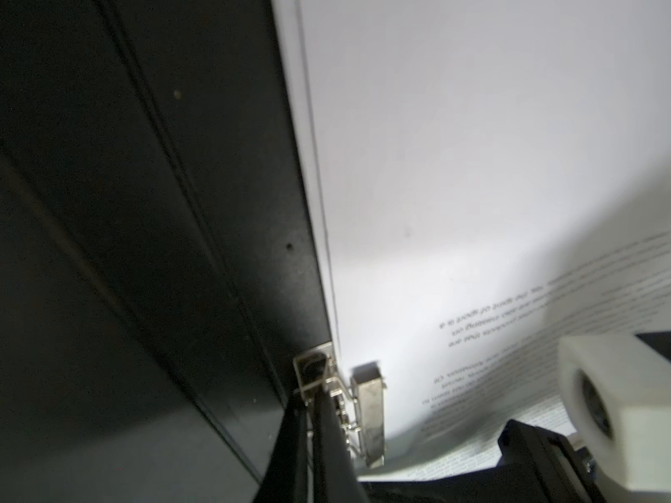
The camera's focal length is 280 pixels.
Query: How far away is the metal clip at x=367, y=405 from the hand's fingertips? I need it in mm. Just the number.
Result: 18
